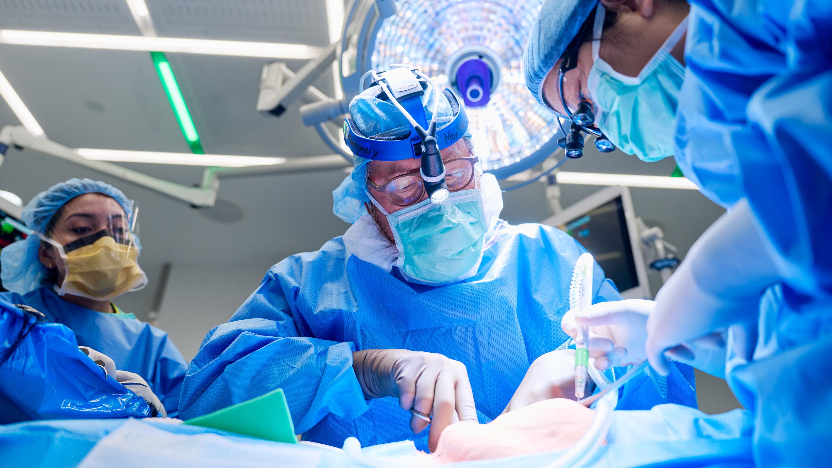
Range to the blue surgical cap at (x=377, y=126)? Roughly 104.4 centimetres
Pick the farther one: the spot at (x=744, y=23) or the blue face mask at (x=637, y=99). The blue face mask at (x=637, y=99)
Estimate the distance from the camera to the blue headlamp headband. Roughly 101.2 centimetres
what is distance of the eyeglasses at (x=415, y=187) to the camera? Roughly 104.1 centimetres
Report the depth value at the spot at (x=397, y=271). Roughly 108.8 centimetres
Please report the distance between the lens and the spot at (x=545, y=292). Roughly 103.8 centimetres
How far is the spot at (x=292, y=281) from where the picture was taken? Roughly 105.5 centimetres
